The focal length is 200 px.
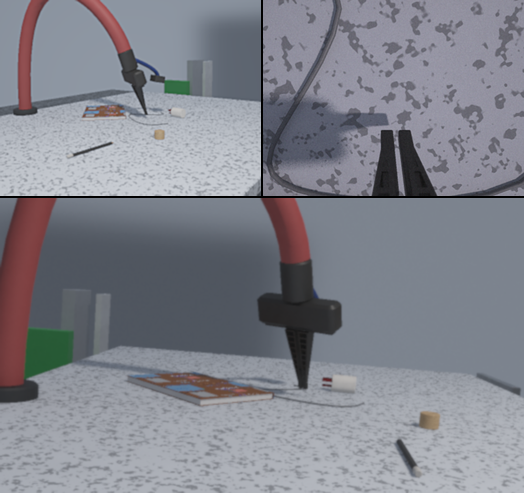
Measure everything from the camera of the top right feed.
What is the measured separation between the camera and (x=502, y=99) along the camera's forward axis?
126 millimetres

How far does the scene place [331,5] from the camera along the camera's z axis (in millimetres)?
110

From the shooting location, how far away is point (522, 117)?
12.9cm

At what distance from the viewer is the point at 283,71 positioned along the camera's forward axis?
0.12 meters

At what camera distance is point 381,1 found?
0.365ft

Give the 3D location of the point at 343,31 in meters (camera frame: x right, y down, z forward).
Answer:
(-0.029, -0.038, 0.114)

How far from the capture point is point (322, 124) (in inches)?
4.89

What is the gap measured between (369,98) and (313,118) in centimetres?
3.7

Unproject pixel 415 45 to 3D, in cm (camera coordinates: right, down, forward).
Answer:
(1.3, -3.0, 11.7)

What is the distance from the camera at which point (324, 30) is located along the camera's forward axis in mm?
113

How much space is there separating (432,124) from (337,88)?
62mm

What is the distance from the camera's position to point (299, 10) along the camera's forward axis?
11.0 centimetres

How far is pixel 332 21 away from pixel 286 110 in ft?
0.20

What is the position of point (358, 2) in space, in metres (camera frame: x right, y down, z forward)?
(-0.019, -0.053, 0.111)

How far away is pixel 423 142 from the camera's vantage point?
5.09 inches

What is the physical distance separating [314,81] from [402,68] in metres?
0.05

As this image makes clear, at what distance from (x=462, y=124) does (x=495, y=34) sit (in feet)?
0.18
